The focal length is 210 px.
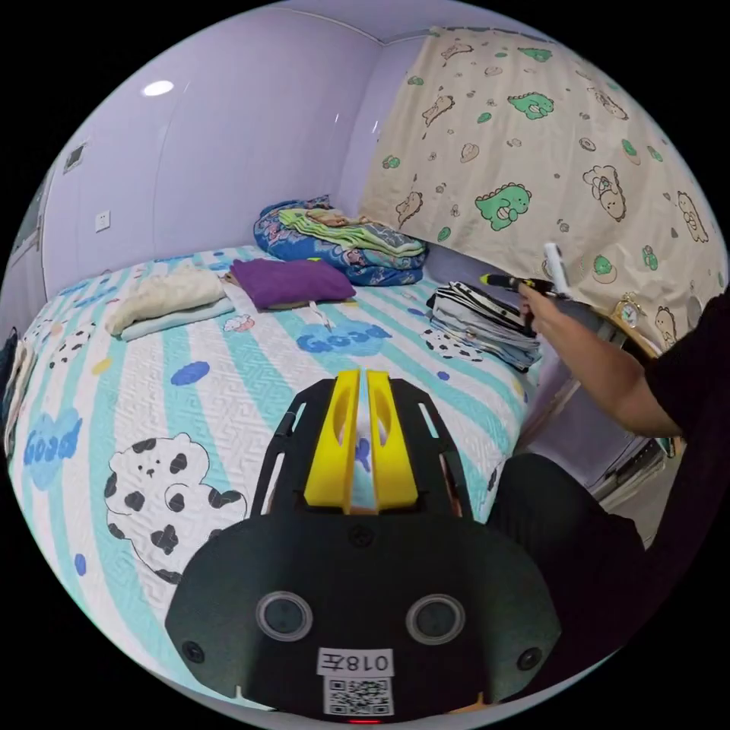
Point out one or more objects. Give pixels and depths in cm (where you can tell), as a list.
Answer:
- striped bedspread (228, 395): 33.1 cm
- lilac wall (228, 137)

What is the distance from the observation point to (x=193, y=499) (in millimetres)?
185

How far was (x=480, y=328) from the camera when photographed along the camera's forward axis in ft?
2.249

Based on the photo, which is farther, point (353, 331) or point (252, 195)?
point (252, 195)

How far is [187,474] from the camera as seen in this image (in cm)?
20.6

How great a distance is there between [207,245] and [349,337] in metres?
1.417

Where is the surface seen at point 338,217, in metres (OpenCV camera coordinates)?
(-0.183, -0.987, 1.164)

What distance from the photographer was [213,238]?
1092 millimetres

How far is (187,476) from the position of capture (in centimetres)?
20.5

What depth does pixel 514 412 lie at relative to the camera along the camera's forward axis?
489 mm

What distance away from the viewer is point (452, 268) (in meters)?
1.134

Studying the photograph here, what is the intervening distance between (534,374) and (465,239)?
73.3 centimetres

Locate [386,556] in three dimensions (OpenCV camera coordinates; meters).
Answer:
(0.005, 0.047, 0.042)

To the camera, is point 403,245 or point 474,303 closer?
point 474,303

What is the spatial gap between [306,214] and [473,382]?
1405 millimetres

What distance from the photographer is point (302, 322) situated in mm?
587

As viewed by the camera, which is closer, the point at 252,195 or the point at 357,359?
the point at 357,359

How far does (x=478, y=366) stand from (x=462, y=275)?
2.485 feet
